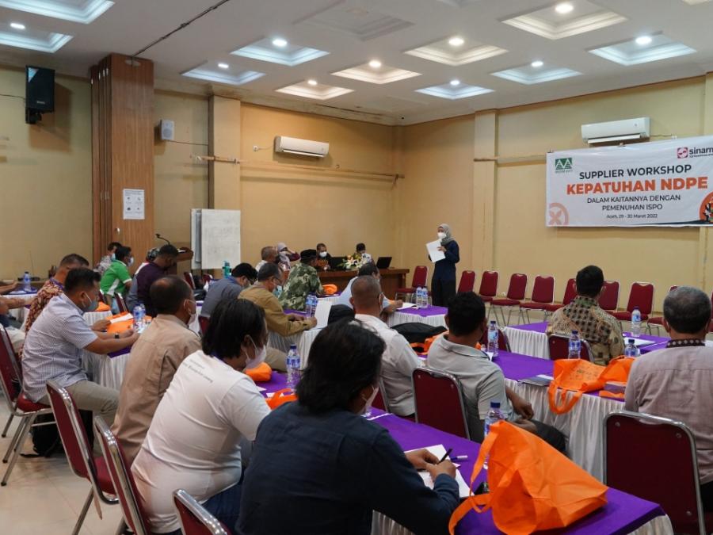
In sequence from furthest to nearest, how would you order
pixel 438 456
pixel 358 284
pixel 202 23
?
pixel 202 23
pixel 358 284
pixel 438 456

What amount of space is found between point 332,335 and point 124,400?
1.29 meters

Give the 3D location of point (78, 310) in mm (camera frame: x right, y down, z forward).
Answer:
(-1682, 260, 3861)

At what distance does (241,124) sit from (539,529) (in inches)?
392

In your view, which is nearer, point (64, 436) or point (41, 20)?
point (64, 436)

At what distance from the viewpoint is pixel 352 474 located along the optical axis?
1464mm

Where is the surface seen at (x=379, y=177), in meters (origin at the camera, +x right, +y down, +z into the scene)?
(0.49, -1.84, 12.55)

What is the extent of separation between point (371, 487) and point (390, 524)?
54cm

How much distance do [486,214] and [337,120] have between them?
3.42 metres

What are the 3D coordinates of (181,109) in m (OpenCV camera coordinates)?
(-2.81, -2.54, 10.14)

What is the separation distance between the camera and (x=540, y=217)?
400 inches

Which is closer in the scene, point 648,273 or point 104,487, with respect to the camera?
point 104,487

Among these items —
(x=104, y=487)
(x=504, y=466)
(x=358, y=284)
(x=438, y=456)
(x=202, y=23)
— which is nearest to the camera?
(x=504, y=466)

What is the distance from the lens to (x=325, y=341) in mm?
1642

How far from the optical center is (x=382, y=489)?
4.81ft

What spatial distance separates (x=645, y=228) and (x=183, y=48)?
694 cm

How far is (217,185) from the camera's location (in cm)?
1034

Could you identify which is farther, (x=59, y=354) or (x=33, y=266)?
(x=33, y=266)

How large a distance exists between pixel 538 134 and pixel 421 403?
26.9 ft

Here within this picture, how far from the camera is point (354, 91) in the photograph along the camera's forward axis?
10.4 m

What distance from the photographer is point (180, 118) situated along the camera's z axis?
10.1 m

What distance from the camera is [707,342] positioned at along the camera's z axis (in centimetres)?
439

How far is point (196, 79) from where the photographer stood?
9979mm
